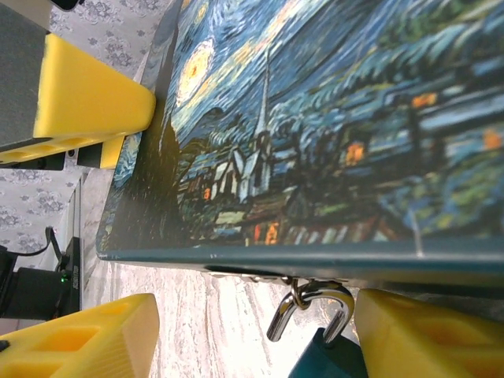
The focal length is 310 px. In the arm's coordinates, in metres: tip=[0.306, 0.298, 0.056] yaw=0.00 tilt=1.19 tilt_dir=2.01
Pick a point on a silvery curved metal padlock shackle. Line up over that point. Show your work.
Silvery curved metal padlock shackle: pixel (300, 298)
Where the gripper would land: (334, 319)
Offset right in the picture ≈ 0.021 m (measured in the arm's xy plane; from this camera angle, the point appears left of the landing spot)
Offset up in the picture ≈ -0.002 m
Picture right, in the arm's axes = (cos(yaw), sin(yaw)) = (cos(0.00), sin(0.00)) = (1.000, 0.000)
Picture up, in the arm's axes = (-sin(yaw), cos(yaw)) = (0.000, 1.000)
Move = offset right * picture right + offset up * picture up = 0.021 * (1.000, 0.000) + (-0.002) * (0.000, 1.000) = (0.021, -0.002) m
Target = tip + move = (0.306, 0.298) + (0.021, -0.002) = (0.327, 0.296) m
Distance to move = sqrt(0.021^2 + (-0.002)^2) = 0.021 m
Lined up before moving (within 0.02 m)? 0.021 >= 0.02, so no
